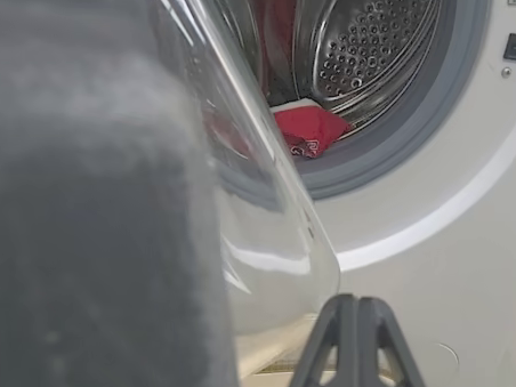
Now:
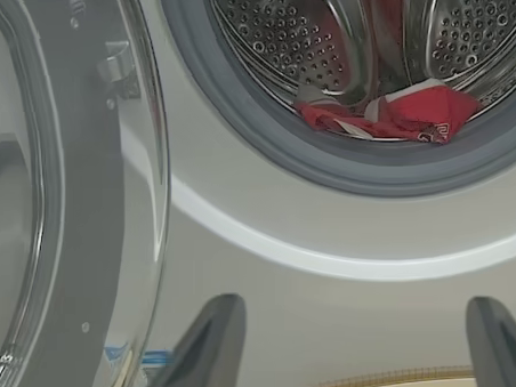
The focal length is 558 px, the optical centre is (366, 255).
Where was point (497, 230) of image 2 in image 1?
[355, 238]
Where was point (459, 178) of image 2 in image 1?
[322, 190]
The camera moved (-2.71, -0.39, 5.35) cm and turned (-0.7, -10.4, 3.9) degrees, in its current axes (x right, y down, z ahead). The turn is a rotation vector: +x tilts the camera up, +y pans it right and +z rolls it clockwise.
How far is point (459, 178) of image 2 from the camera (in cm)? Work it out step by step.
Same point in image 1: (322, 190)
Lens distortion: small
With the camera's turn undone = (322, 190) rotated by (0.7, 10.4, -3.9) degrees = (419, 183)
Shift in x = 419 − 459 = -40 px
Pixels from centre = 419 − 366 = 53 px
Depth = (focal length × move right − pixels from centre × move ahead) ÷ shift = (558 × (-2.71) − 53 × 5.35) ÷ (-40) = (-1512.18 − 283.55) ÷ (-40) = -1795.73 ÷ (-40) = 44.9 cm
